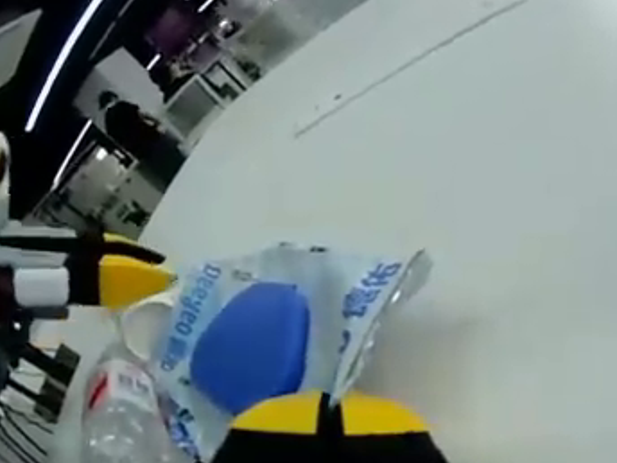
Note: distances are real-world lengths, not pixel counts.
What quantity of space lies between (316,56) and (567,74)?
0.58 metres

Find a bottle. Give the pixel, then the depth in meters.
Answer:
[115, 411], 0.193 meters

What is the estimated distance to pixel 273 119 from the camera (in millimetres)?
555

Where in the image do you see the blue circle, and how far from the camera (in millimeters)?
(257,340), 172 millimeters

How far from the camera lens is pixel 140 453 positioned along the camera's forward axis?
0.17 m

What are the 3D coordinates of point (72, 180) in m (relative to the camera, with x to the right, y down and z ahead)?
(-3.388, -0.721, 4.611)

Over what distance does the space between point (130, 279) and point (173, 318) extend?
0.286 feet

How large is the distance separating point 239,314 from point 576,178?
0.18 meters

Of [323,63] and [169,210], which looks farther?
[169,210]

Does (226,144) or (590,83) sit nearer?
(590,83)

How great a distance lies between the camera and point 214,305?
263 mm

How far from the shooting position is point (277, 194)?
13.77 inches

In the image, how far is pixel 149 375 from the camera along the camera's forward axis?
249mm

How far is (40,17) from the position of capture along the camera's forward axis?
7.980 ft

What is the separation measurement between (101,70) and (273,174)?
5.87 m

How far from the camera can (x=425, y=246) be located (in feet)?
0.58

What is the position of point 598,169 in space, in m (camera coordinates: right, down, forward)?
(0.126, -0.027, 0.127)

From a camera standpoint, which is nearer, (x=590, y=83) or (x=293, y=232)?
(x=590, y=83)

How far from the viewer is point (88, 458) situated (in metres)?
0.17
